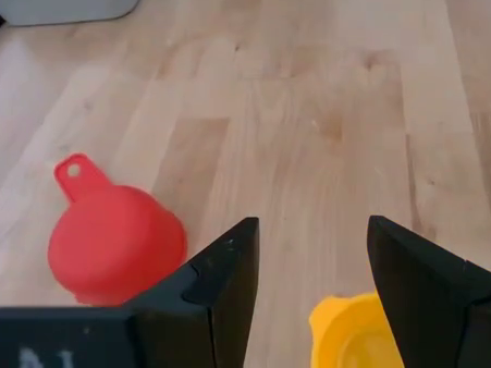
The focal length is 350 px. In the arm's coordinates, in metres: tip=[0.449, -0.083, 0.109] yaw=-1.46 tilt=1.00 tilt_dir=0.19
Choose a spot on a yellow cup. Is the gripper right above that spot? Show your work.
Yellow cup: at (355, 344)
Spot straight below the gripper: (322, 309)
Error right in the image ~ 0.015 m
Error up in the image ~ -0.013 m
Image right, in the arm's axes = (cos(yaw), sin(yaw)) = (cos(-1.46), sin(-1.46)) = (0.111, -0.994)
Image up, in the arm's axes = (-sin(yaw), cos(yaw)) = (0.994, 0.111)
Move = error right * image right + error up * image up = 0.015 * (0.111, -0.994) + (-0.013) * (0.994, 0.111) = (-0.011, -0.016) m
New position = tip + move = (0.449, -0.083) + (-0.011, -0.016) = (0.438, -0.099) m
Length of the move = sqrt((-0.011)**2 + (-0.016)**2) = 0.019 m
Lined up (within 0.02 m)? 0.019 < 0.02, so yes
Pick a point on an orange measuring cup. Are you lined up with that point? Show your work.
Orange measuring cup: at (118, 243)
Spot straight below the gripper: (322, 309)
Error right in the image ~ -0.111 m
Error up in the image ~ 0.036 m
Image right, in the arm's axes = (cos(yaw), sin(yaw)) = (cos(-1.46), sin(-1.46)) = (0.111, -0.994)
Image up, in the arm's axes = (-sin(yaw), cos(yaw)) = (0.994, 0.111)
Move = error right * image right + error up * image up = -0.111 * (0.111, -0.994) + 0.036 * (0.994, 0.111) = (0.023, 0.114) m
New position = tip + move = (0.449, -0.083) + (0.023, 0.114) = (0.472, 0.031) m
Length of the move = sqrt(0.023**2 + 0.114**2) = 0.116 m
Lined up (within 0.02 m)? 0.116 >= 0.02, so no
